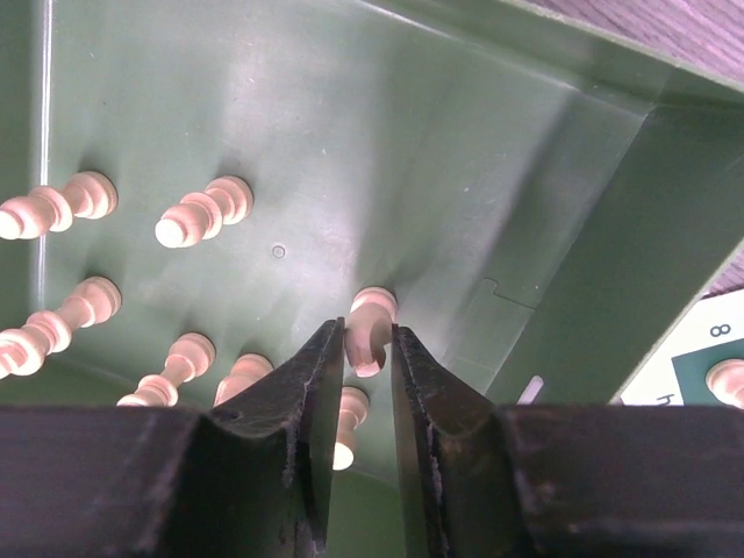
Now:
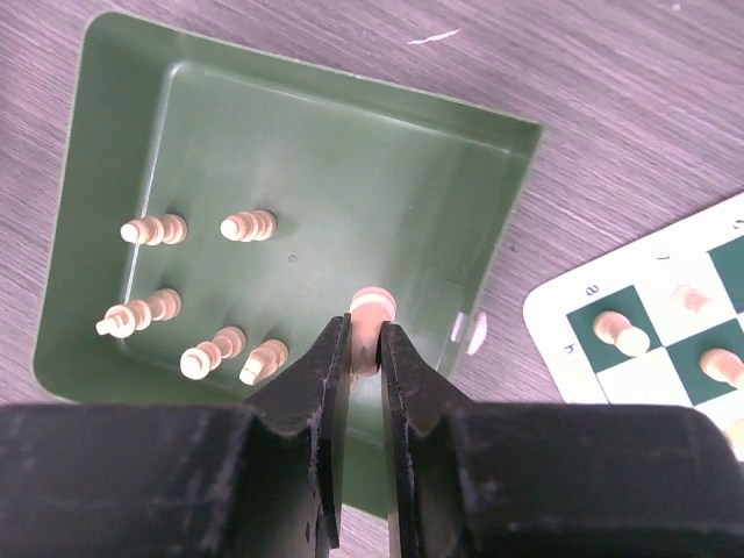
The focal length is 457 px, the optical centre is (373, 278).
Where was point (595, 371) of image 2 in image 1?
hidden
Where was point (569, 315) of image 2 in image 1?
[675, 359]
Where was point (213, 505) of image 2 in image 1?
on the gripper
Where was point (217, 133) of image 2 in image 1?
[150, 39]
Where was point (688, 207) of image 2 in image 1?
out of view
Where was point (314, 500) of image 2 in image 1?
on the gripper
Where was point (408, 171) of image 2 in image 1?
[469, 131]
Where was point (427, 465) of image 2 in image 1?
on the gripper
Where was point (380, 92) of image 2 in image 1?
out of view
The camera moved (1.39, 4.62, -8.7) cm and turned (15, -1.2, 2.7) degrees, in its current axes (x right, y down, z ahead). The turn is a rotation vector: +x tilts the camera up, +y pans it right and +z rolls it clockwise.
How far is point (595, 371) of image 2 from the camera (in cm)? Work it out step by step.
In image 1: hidden, so can't triangulate
Estimated depth: about 23.9 cm
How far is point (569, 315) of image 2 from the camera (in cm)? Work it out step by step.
In image 1: (675, 359)
Lens distortion: small
With the camera's turn undone = (675, 359) rotated by (-15, 1.2, -2.7) degrees = (722, 477)
Disparity in y = 477 - 315 = 162 px
Pixels from centre = 477 - 278 = 199 px
Depth = (focal length * move down - pixels from centre * move ahead) / disparity = (457 * 4.62 - 199 * (-8.7)) / 162 = (2111.34 - (-1731.3)) / 162 = 3842.64 / 162 = 23.7 cm
